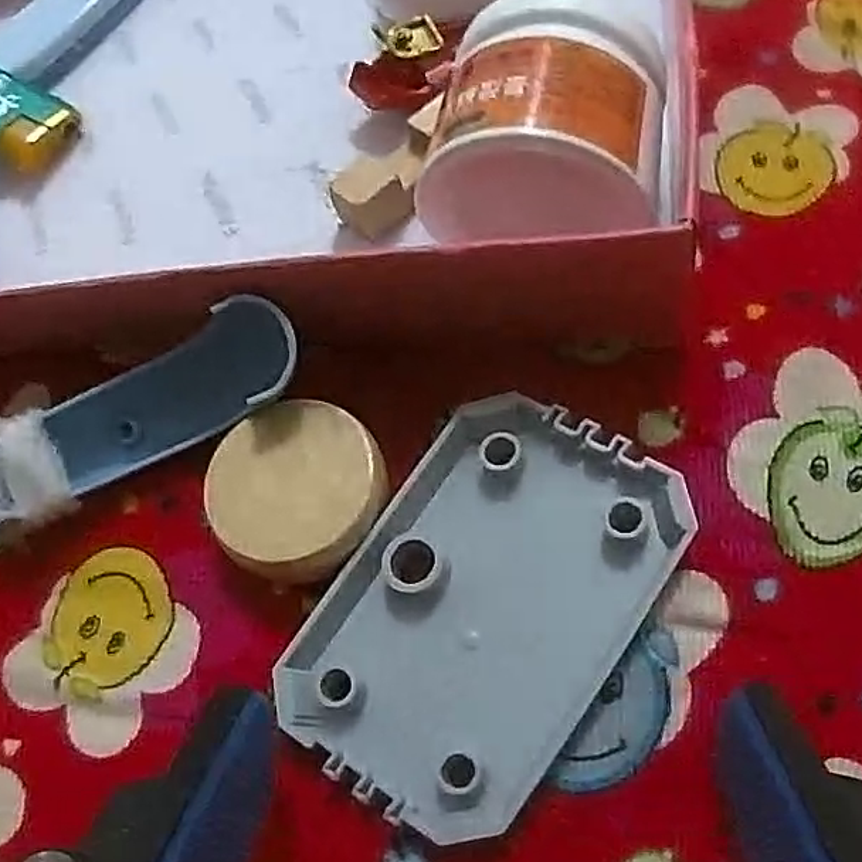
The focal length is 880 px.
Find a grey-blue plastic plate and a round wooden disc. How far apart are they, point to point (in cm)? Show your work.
Grey-blue plastic plate: at (488, 621), depth: about 13.4 cm
Round wooden disc: at (297, 501), depth: about 13.8 cm
Offset across the image: about 3.6 cm
Depth offset = 13.8 - 13.4 = 0.4 cm
Distance = sqrt(offset across the image^2 + depth offset^2) = sqrt(3.6^2 + 0.4^2) = 3.6 cm
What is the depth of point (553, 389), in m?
0.15
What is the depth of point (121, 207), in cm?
18.7
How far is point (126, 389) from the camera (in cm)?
14.9
